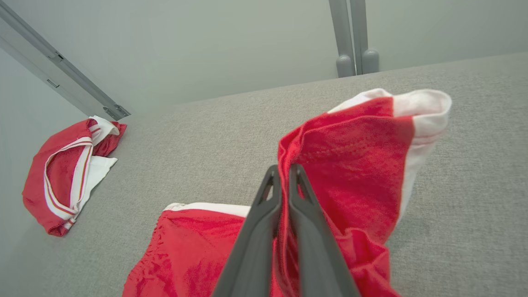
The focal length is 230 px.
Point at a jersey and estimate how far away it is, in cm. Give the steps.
Position in the image: (65, 172)
Endpoints: (35, 218), (102, 118)
Span in the image = sqrt((102 - 35)^2 + (218 - 118)^2) = 120 px
Physical span ≈ 20.5 cm
Depth = focal length * physical span / span in the image = 230 * 20.5 / 120 = 39.3 cm
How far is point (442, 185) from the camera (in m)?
0.20
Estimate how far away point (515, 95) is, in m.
0.23
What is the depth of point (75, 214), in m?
0.36
